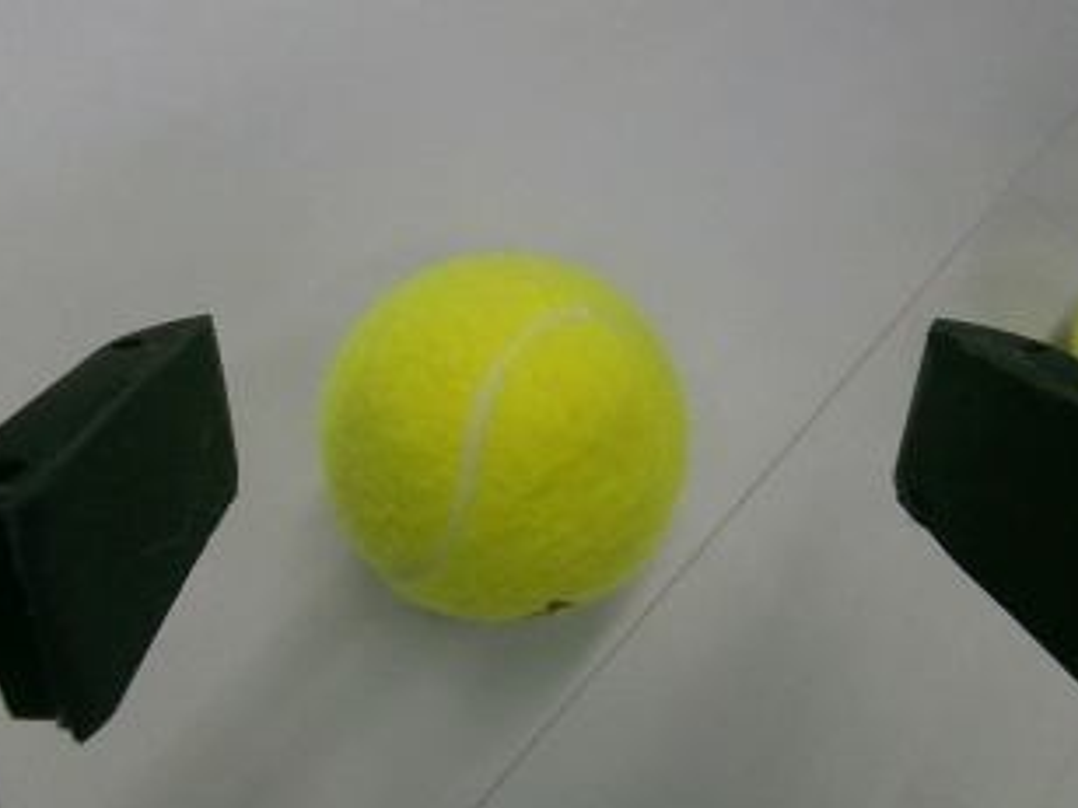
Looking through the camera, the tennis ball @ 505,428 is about 0.110 metres away.
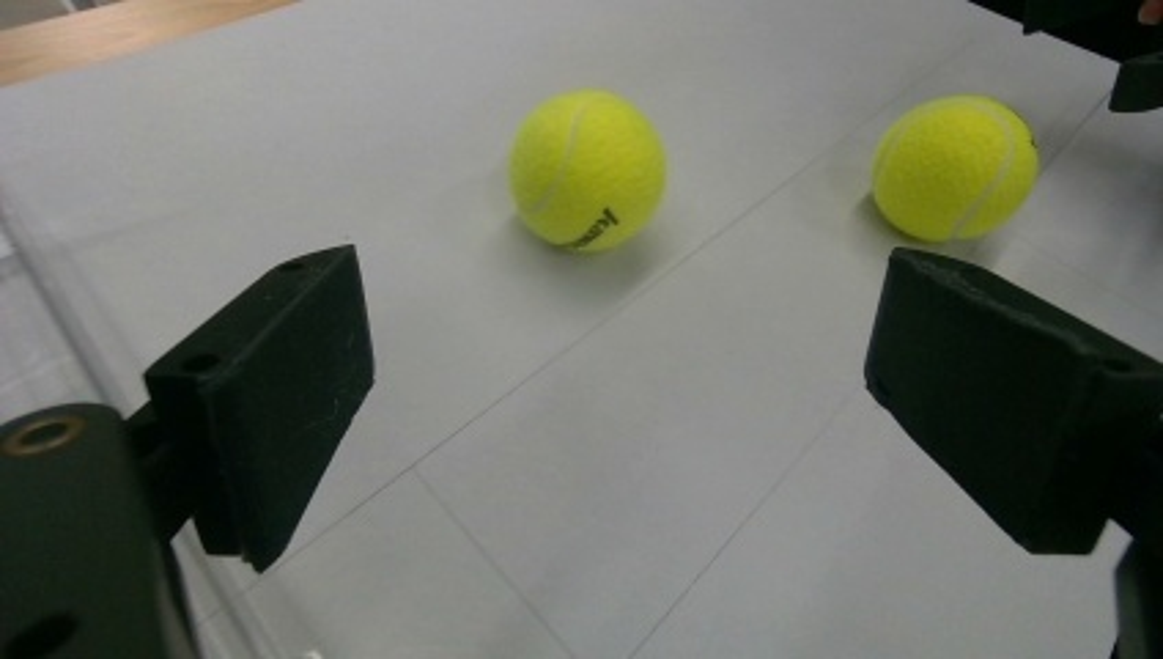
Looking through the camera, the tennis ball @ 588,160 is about 0.223 metres away.
